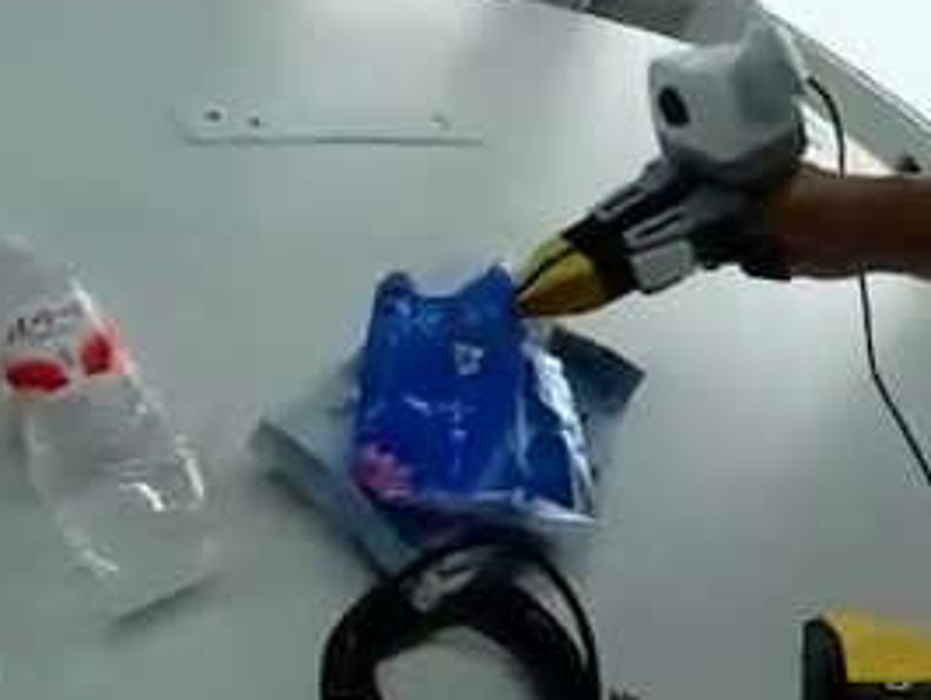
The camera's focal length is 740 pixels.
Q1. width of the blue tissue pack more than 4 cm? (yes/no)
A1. Yes

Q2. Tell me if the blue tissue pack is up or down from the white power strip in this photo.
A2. down

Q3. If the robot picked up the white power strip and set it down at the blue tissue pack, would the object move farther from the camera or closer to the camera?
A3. closer

